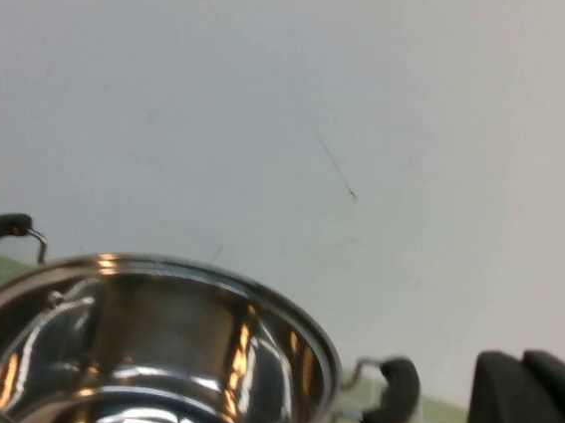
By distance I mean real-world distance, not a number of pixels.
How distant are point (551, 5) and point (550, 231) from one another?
180mm

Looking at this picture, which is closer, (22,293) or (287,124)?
(22,293)

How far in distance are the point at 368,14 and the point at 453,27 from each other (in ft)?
0.22

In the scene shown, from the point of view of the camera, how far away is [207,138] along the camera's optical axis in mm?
566

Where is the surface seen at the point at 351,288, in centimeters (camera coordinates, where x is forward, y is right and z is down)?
(57.1, 6.5, 7.3)

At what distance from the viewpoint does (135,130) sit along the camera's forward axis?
0.58 metres

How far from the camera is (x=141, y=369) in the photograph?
1.510ft

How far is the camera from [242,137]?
1.823 feet

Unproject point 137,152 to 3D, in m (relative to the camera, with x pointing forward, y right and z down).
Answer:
(0.589, -0.141, -0.057)

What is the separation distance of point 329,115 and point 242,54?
93 mm

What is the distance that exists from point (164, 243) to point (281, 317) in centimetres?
20.8

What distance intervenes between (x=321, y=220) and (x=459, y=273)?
0.13 m

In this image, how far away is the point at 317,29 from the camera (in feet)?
1.67

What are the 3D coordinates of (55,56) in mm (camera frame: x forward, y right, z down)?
(576, -213, -146)

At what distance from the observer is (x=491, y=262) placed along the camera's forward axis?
533mm

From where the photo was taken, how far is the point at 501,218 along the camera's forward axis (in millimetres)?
517

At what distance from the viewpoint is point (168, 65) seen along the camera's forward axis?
554 millimetres

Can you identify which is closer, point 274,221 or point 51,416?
point 51,416

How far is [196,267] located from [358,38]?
0.747ft

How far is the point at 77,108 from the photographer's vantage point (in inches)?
23.22
